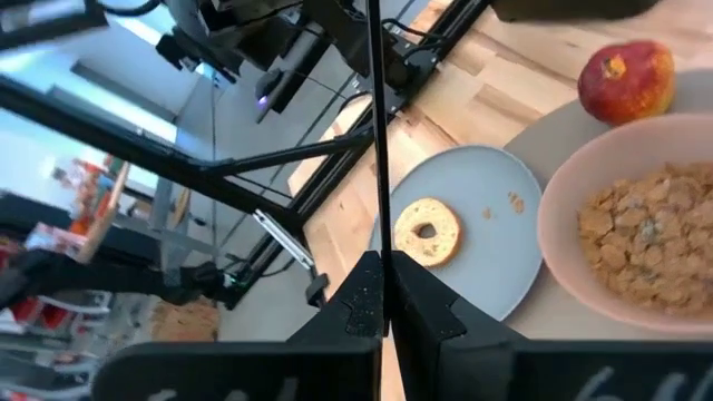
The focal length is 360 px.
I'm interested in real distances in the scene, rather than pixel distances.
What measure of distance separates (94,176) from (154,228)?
2.141 ft

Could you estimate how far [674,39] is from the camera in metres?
0.378

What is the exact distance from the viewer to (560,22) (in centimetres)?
49.4

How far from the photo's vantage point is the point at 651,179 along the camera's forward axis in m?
0.312

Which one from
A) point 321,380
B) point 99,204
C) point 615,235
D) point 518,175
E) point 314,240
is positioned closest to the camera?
point 321,380

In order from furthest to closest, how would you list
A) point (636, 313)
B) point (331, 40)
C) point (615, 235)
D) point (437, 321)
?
point (331, 40) > point (615, 235) > point (636, 313) > point (437, 321)

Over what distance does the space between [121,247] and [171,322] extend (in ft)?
2.636

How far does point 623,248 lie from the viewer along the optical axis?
307mm

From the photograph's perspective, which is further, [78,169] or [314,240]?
[78,169]

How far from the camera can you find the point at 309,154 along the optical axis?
2.214 ft

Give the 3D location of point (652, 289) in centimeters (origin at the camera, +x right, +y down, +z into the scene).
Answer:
(24.1, 6.9, 29.2)

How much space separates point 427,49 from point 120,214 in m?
2.664

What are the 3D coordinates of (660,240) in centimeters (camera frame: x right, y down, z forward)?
(24.0, 2.8, 28.3)

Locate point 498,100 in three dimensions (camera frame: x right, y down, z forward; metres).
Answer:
(0.206, -0.148, 0.519)

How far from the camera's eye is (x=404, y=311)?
0.081 m

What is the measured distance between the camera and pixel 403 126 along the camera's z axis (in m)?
0.655

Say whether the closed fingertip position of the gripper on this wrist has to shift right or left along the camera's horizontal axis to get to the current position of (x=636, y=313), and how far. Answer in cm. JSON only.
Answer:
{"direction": "right", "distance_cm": 20.3}

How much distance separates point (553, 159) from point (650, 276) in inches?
6.72

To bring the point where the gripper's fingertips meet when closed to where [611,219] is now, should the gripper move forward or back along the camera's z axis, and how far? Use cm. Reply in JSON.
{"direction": "forward", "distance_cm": 21.5}

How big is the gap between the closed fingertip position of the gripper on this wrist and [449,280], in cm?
37.0

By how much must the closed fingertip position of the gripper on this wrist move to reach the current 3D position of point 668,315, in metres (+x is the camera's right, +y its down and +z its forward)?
(0.227, 0.066, 0.163)

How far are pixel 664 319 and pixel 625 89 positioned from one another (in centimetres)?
19.4

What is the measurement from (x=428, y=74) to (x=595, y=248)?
420mm

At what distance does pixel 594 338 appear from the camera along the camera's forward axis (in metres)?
0.325

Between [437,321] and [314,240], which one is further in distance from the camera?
[314,240]

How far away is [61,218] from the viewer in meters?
3.012
